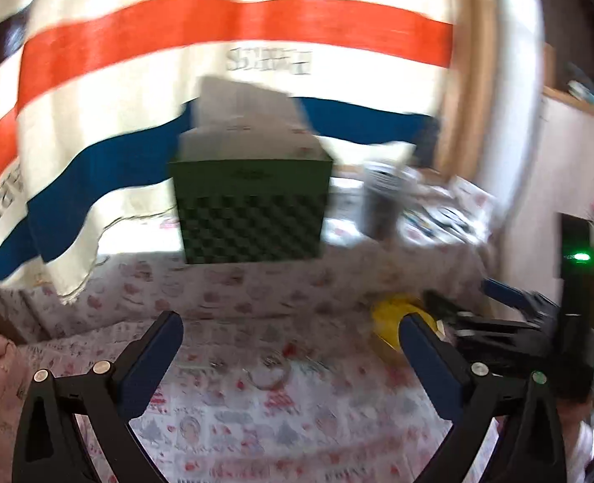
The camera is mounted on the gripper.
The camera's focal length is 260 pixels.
Give me the range from the camera to pixel column 212, row 187. Use cm.
24 cm.
Distance of pixel column 193, row 97 from the lens, in cm?
23 cm.
How far does pixel column 164, row 423 lie from the point of view of this shot, in cm?
22 cm.
Quick sanity check: pixel column 133, row 48 more than 30 cm out from the camera? (yes/no)
No.
